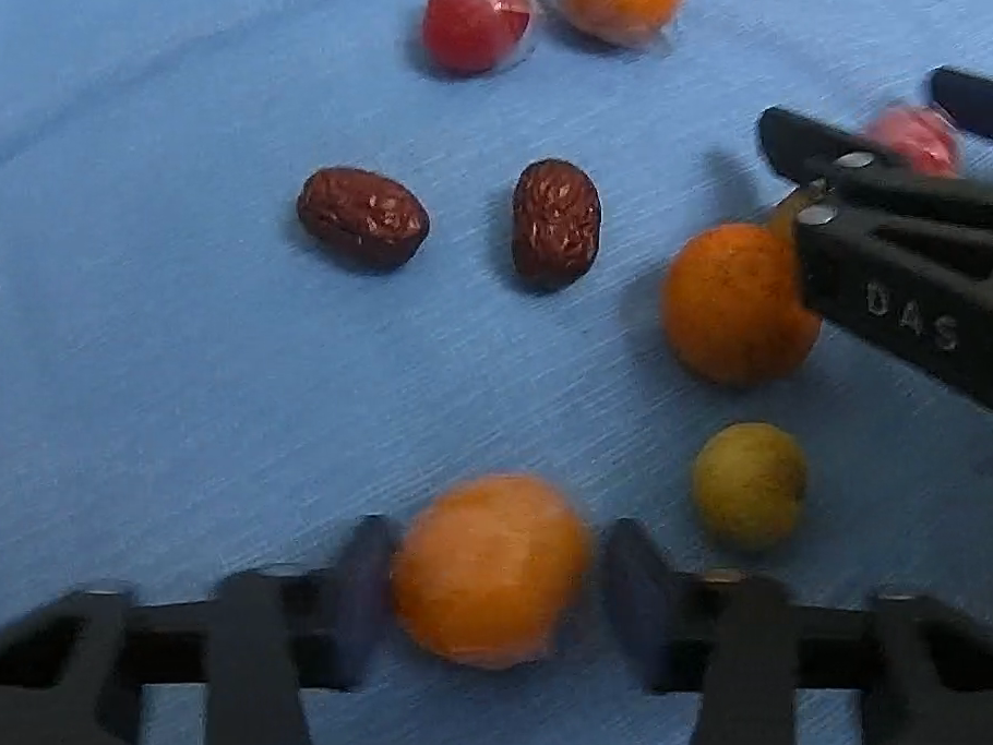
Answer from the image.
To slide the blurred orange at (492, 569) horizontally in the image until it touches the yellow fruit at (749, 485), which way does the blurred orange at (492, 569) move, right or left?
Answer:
Right
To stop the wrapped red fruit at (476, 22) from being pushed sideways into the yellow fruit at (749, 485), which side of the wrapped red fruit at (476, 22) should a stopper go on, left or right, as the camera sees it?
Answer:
Right
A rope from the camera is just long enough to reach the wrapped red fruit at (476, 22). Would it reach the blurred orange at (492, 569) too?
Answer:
Yes
